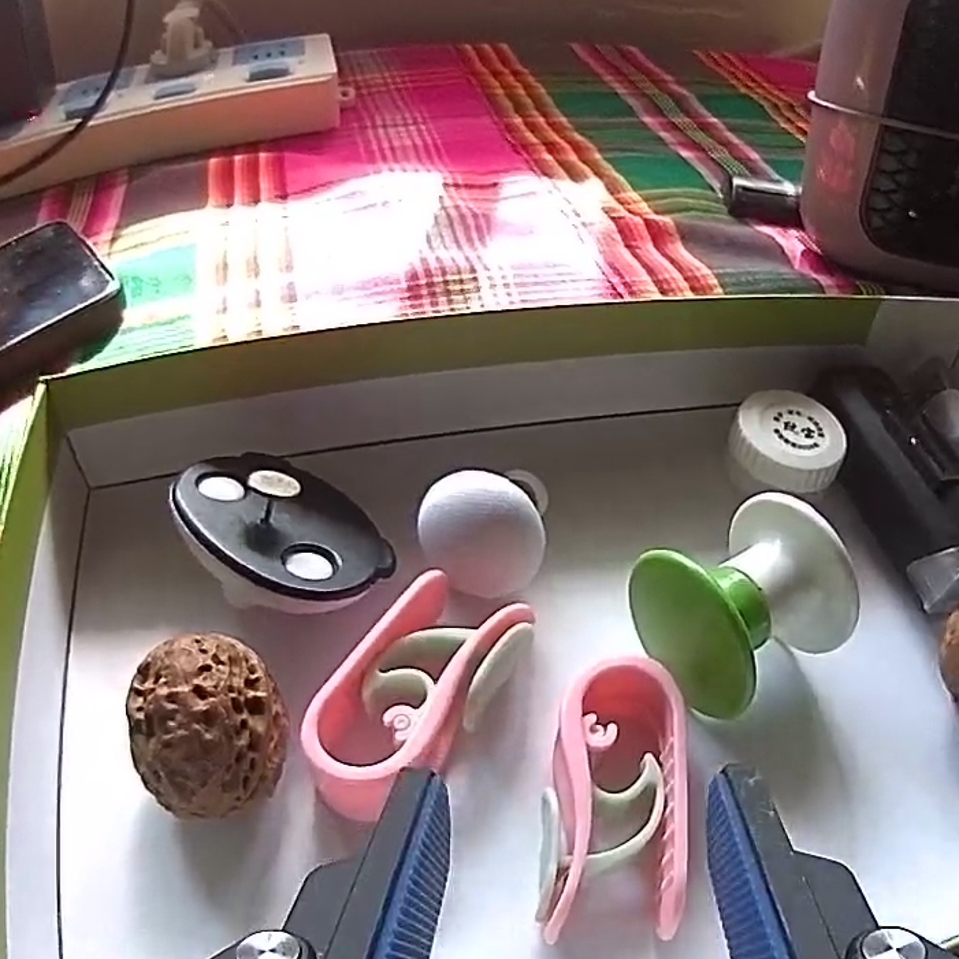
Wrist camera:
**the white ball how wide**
Approximately 2.4 centimeters

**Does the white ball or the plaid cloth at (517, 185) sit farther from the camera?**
The plaid cloth

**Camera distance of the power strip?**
Approximately 28.5 centimeters

